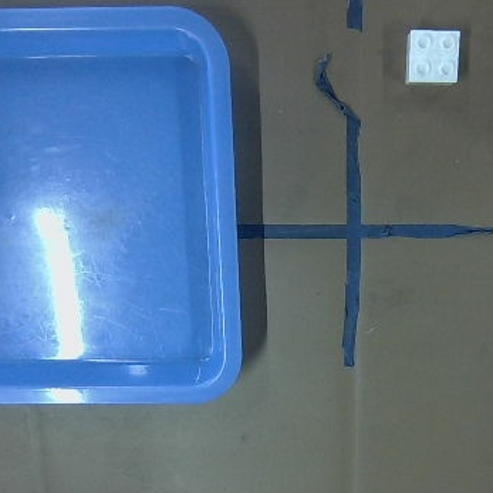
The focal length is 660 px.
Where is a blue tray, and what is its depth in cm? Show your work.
Pixel: (54, 262)
Edges: (55, 9), (55, 401)
Size in pixels = 401 − 9 = 392 px
Actual size ≈ 26.5 cm
Distance from the camera = focal length × actual size / size in pixels = 660 × 26.5 / 392 = 44.6 cm
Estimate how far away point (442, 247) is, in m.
0.477
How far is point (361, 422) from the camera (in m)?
0.511
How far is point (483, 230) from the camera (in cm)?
47.3
